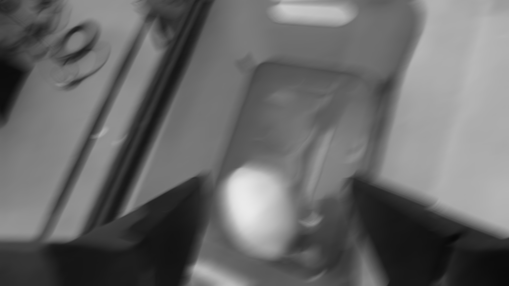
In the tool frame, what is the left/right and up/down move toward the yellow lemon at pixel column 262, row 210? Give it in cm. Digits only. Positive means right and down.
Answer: (-0.7, 3.3)
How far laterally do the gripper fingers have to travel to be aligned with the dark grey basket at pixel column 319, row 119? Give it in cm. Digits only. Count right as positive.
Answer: 4.2
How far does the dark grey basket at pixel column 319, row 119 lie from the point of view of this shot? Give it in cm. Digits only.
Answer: 21.4
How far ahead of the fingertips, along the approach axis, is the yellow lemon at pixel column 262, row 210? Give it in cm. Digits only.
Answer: 3.3
